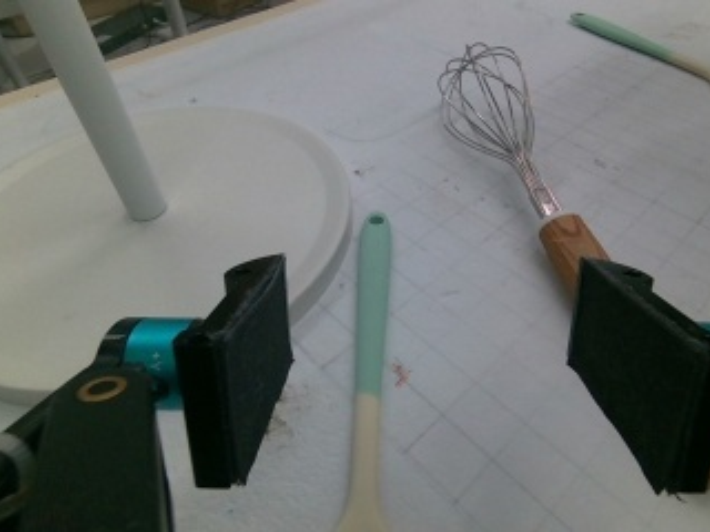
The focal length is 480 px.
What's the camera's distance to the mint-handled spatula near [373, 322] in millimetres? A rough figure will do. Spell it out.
Two hundred eight millimetres
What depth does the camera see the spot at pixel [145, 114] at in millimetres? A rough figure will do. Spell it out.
Three hundred twenty-four millimetres
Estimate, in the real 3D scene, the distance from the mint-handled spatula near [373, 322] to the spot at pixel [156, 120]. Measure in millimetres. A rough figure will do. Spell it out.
Two hundred eleven millimetres
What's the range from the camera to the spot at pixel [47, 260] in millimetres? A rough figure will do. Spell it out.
Two hundred thirty-four millimetres
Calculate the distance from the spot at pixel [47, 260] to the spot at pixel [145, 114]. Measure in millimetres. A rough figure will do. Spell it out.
One hundred thirty-three millimetres
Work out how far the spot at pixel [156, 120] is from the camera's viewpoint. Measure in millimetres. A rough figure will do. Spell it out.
Three hundred seventeen millimetres
